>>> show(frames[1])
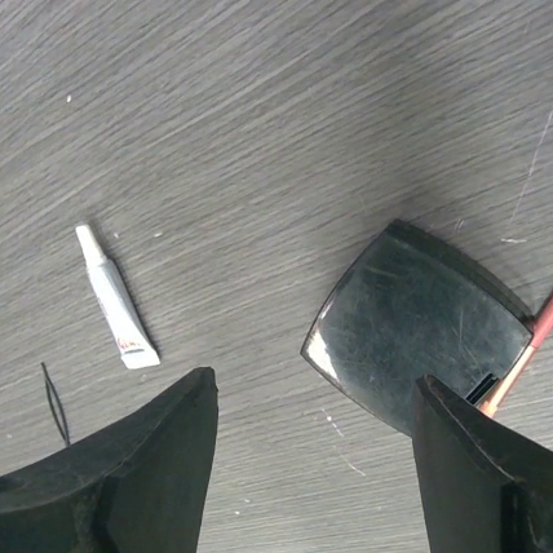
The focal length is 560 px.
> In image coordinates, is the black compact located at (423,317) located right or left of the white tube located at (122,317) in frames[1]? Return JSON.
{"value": "right"}
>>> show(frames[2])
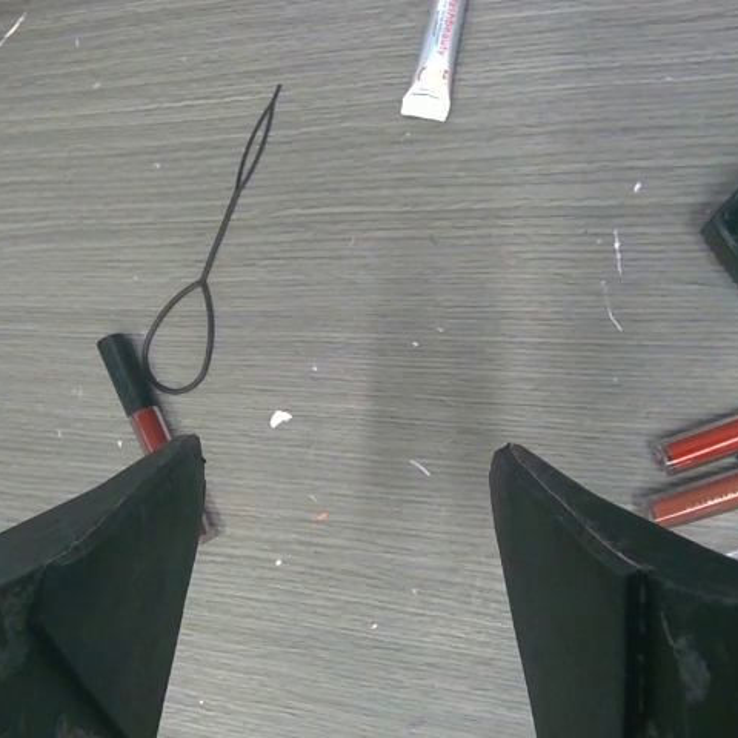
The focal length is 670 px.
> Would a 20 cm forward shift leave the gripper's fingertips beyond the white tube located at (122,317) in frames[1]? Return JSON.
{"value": true}
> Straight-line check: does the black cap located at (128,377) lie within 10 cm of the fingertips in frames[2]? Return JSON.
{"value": false}
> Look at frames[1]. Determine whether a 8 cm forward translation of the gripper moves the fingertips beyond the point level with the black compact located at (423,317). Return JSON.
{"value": true}
